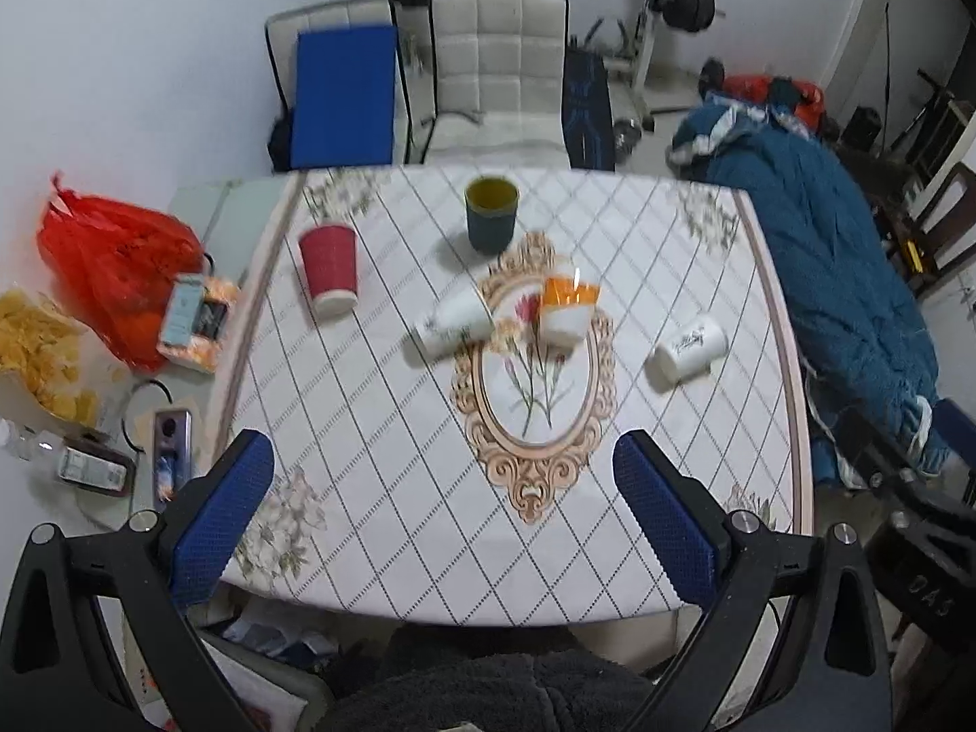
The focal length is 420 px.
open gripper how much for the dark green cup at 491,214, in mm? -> 66 millimetres
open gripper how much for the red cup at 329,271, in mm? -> 74 millimetres
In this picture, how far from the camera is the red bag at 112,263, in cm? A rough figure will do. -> 47 centimetres
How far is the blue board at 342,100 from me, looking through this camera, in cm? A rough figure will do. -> 104 centimetres
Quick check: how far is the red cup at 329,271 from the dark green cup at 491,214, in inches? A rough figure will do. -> 9 inches
